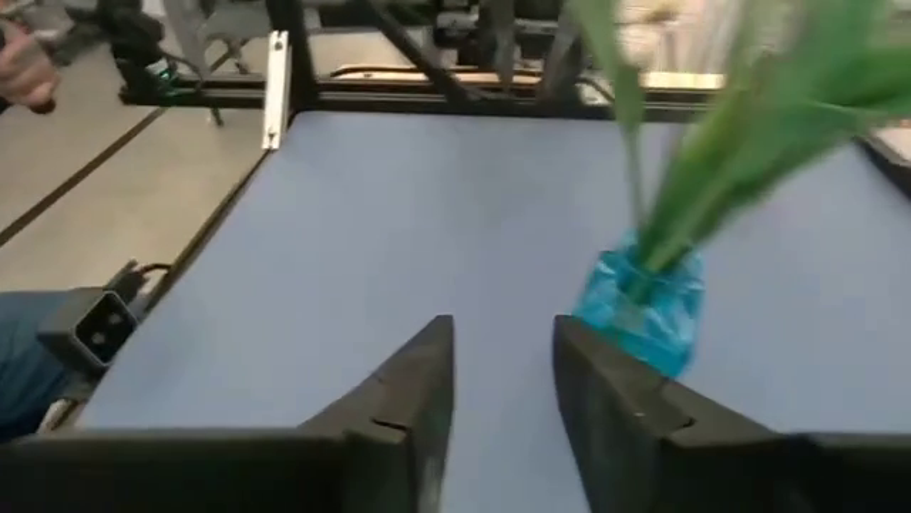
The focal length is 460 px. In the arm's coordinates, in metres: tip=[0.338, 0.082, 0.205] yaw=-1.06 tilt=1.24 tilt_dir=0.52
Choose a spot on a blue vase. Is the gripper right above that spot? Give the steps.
Blue vase: pixel (649, 327)
Spot straight below the gripper: below the picture
Gap right in the picture ≈ 0.087 m
Gap up in the picture ≈ 0.097 m
Picture right, in the arm's axes = (cos(yaw), sin(yaw)) = (cos(-1.06), sin(-1.06)) = (0.489, -0.872)
Picture up, in the arm's axes = (-sin(yaw), cos(yaw)) = (0.872, 0.489)
Move = gap right · picture right + gap up · picture up = 0.087 · (0.489, -0.872) + 0.097 · (0.872, 0.489) = (0.127, -0.028) m
Target = tip + move = (0.338, 0.082) + (0.127, -0.028) = (0.465, 0.054) m
Length of the move = √(0.127² + (-0.028)²) = 0.130 m
Lined up (within 0.02 m)? 0.130 ≥ 0.02, so no
